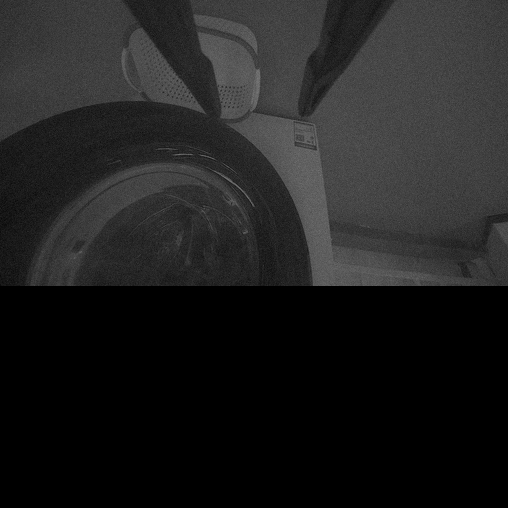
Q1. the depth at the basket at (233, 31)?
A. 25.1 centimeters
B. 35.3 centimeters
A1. B

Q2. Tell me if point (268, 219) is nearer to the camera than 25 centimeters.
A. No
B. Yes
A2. A

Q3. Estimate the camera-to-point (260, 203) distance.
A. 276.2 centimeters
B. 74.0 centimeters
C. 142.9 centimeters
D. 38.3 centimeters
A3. D

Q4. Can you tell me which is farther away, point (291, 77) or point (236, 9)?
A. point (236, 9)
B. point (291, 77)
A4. B

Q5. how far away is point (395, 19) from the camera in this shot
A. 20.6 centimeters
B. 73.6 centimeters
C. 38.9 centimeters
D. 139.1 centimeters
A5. C

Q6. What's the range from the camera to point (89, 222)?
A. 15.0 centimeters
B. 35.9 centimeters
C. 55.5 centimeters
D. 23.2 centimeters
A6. B

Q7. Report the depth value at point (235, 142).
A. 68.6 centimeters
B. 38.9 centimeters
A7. B

